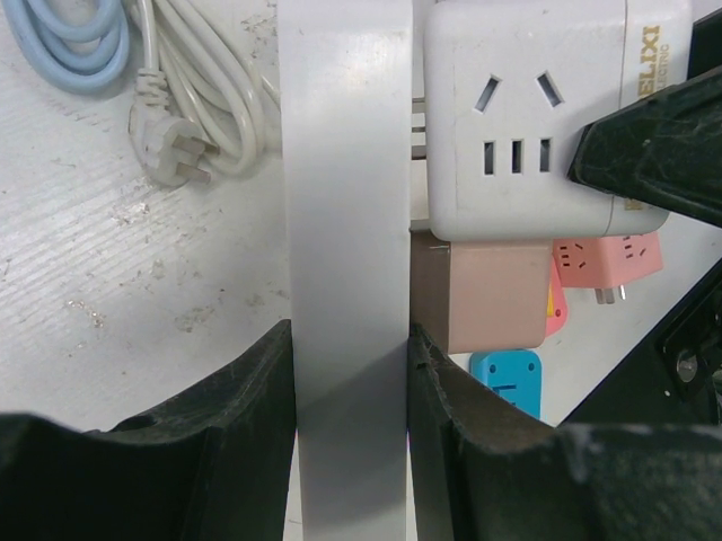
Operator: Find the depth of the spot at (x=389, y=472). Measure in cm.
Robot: Close to 14.0 centimeters.
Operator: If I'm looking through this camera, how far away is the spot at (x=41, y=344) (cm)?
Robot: It's roughly 24.1 centimeters from the lens.
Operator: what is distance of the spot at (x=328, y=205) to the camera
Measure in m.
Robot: Its depth is about 0.117 meters.
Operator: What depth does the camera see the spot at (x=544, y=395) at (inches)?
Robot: I'd say 14.8 inches.
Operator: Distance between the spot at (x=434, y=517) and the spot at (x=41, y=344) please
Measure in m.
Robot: 0.236 meters or so.
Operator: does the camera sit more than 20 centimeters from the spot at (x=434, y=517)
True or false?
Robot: False.
